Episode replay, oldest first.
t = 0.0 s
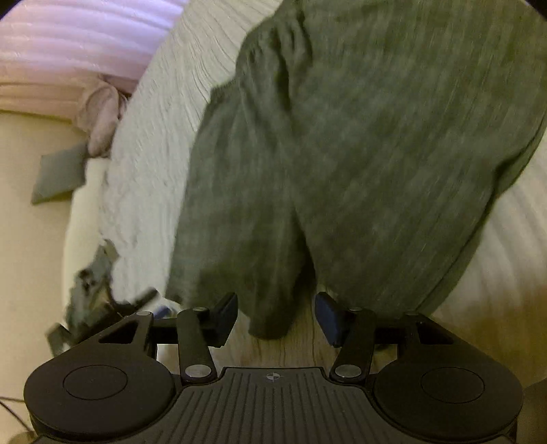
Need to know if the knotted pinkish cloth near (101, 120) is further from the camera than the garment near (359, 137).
Yes.
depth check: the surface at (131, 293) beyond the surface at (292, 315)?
Yes.
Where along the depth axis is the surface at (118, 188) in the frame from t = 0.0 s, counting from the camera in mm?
Roughly 919 mm.
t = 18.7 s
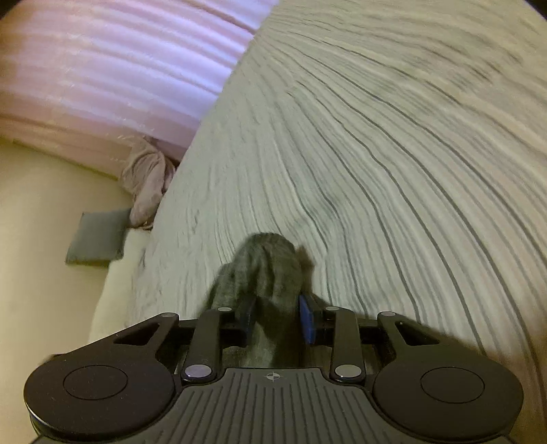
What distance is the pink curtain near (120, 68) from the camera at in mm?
Roughly 1152 mm.
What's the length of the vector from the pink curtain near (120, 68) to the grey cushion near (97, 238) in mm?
Roughly 1091 mm.
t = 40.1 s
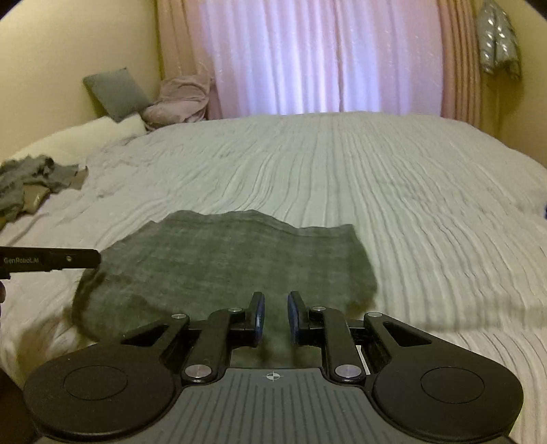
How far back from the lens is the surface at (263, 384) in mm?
Roughly 56 mm.
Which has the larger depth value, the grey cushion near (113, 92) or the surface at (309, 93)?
The surface at (309, 93).
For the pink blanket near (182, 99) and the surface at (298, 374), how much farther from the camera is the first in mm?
Roughly 1593 mm.
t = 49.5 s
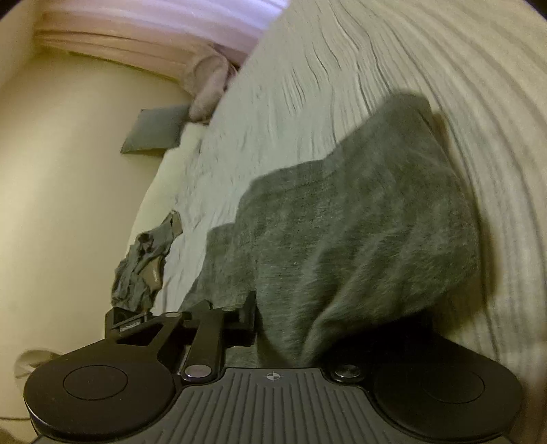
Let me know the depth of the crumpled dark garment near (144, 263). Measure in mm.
Roughly 755 mm.
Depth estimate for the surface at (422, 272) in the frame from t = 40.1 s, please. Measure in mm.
Roughly 246 mm.
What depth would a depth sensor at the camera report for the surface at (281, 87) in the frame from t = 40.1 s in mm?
Roughly 1692 mm.
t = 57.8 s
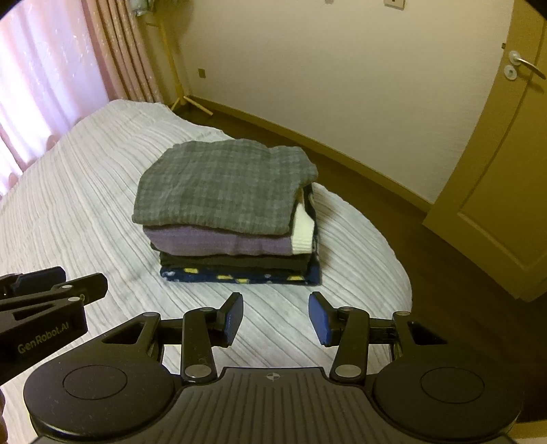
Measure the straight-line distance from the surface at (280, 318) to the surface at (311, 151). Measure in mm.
Roughly 1304 mm.
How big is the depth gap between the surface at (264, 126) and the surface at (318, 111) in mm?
Roughly 364 mm.
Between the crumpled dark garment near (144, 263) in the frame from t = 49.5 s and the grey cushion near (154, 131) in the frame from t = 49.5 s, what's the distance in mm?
Roughly 1148 mm.
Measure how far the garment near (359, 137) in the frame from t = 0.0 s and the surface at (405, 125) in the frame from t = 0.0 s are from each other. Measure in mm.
Roughly 41 mm.
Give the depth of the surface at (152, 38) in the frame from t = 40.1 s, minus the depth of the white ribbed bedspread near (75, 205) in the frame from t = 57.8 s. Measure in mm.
828 mm.
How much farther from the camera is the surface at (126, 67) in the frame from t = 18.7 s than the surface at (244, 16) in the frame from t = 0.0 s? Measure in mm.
784 mm.
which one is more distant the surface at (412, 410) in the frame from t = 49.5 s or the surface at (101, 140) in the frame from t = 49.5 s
The surface at (101, 140) in the frame from t = 49.5 s.
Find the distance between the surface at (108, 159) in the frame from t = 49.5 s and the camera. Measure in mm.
Roughly 1407 mm.
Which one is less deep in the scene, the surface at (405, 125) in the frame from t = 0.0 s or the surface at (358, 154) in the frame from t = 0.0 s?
The surface at (405, 125) in the frame from t = 0.0 s.
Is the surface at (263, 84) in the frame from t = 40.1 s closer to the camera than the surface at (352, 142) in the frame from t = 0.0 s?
No.
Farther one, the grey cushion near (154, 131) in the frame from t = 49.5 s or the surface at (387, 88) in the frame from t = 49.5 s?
The grey cushion near (154, 131) in the frame from t = 49.5 s.
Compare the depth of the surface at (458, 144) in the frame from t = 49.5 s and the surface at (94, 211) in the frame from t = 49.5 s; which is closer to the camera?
The surface at (458, 144) in the frame from t = 49.5 s.
